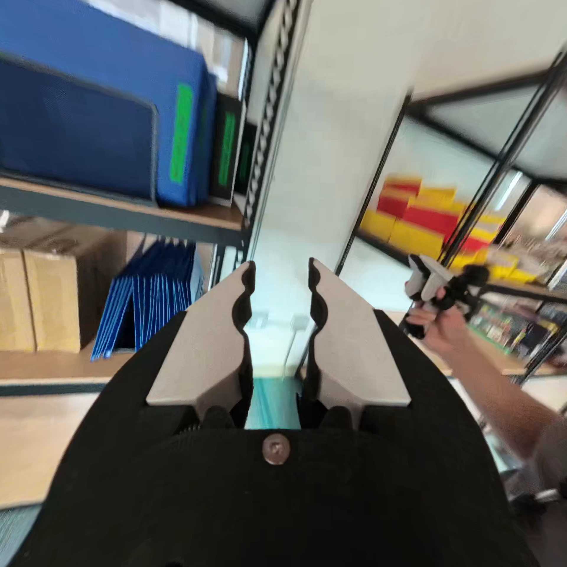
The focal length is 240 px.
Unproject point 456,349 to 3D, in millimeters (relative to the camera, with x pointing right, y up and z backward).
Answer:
(304, -115, -417)

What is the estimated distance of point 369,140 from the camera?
119.7 cm

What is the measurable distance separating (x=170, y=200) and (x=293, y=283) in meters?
0.991

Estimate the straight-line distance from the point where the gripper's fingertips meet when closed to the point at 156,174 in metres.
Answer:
0.506

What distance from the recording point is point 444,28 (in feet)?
3.457

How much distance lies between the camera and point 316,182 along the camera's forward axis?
4.021ft

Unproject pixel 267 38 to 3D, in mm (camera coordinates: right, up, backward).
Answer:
(-60, 945, -918)

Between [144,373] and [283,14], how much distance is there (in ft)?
2.164

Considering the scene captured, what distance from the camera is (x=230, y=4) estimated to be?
2.557ft

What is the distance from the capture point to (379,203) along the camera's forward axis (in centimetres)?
136.4

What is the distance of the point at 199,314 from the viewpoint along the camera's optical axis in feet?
0.303

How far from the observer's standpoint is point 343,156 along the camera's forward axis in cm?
120.1

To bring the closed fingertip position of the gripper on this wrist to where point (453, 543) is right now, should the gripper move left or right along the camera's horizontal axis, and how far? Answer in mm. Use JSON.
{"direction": "right", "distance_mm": 28}

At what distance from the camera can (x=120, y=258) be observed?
99.1 centimetres

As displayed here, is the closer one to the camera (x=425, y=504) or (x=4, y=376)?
(x=425, y=504)

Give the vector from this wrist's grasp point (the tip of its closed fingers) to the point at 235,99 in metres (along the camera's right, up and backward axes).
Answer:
(-0.127, 0.476, -0.480)

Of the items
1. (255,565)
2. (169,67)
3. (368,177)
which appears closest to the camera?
(255,565)

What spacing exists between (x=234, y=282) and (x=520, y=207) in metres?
2.290

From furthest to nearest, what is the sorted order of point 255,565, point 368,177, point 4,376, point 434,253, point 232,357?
point 368,177
point 434,253
point 4,376
point 232,357
point 255,565

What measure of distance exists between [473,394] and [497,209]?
1821mm

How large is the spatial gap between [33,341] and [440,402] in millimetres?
1021

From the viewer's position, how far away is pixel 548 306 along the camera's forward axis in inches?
87.43

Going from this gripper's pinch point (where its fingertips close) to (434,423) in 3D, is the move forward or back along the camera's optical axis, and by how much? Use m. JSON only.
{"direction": "back", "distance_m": 0.095}

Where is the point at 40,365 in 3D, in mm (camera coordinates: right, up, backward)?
(-700, -235, -686)

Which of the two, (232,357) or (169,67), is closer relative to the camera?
(232,357)

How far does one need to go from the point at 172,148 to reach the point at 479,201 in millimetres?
909

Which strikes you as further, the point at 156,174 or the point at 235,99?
the point at 235,99
